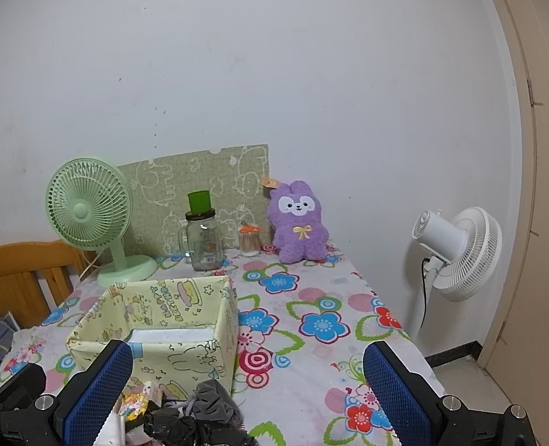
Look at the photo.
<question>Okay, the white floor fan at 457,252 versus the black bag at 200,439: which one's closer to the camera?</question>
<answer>the black bag</answer>
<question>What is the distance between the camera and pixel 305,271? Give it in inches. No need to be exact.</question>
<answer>24 inches</answer>
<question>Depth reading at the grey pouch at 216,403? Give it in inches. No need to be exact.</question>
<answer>9 inches</answer>
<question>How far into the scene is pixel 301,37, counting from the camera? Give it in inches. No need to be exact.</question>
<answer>26 inches</answer>
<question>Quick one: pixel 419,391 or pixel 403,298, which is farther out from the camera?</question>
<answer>pixel 403,298</answer>
